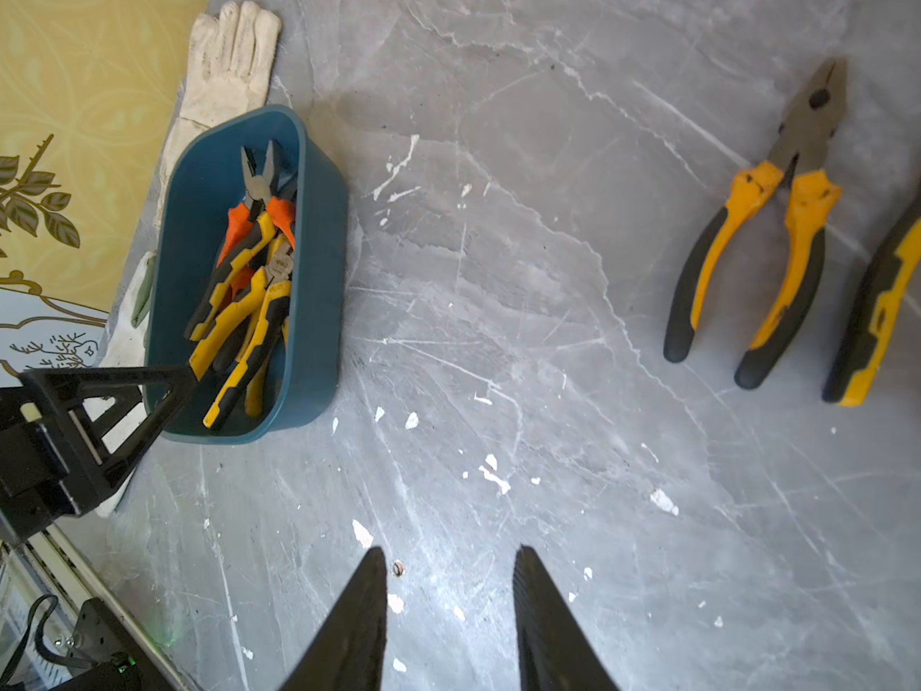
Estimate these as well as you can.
Input: how far ahead of the gripper tips is the yellow pliers @ (796,156) along its axis
Spell it out.
Output: Seventeen centimetres
Input: Distance from the end of the fingers to the dark teal storage box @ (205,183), please. Spell it out.
Output: Thirty-eight centimetres
Input: vertical offset of the yellow pliers @ (796,156) from the tool axis in the gripper's frame? Spell it out.
Output: Eight centimetres up
Input: lateral offset of the yellow pliers @ (796,156) from the gripper fingers? Spell it out.
Output: Nineteen centimetres to the right
